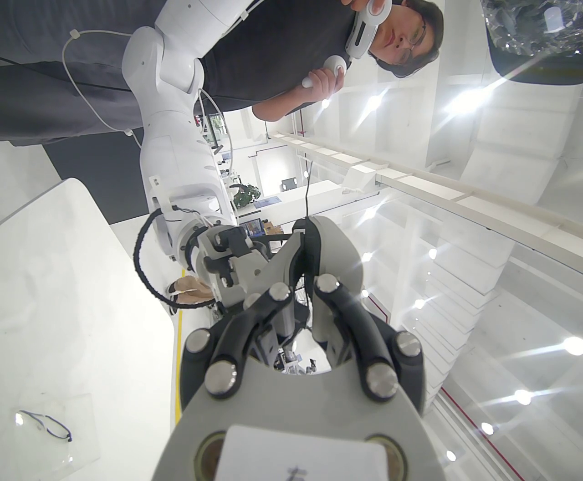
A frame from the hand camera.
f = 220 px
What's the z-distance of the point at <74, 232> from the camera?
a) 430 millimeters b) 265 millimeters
a
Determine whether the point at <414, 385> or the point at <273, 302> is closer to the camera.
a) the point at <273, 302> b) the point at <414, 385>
b
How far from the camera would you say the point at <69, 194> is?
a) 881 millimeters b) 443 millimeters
b
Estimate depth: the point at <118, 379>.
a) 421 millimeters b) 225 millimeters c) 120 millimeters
a
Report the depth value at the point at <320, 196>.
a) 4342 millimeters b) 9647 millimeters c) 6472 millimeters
a
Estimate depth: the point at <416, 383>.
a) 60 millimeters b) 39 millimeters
a
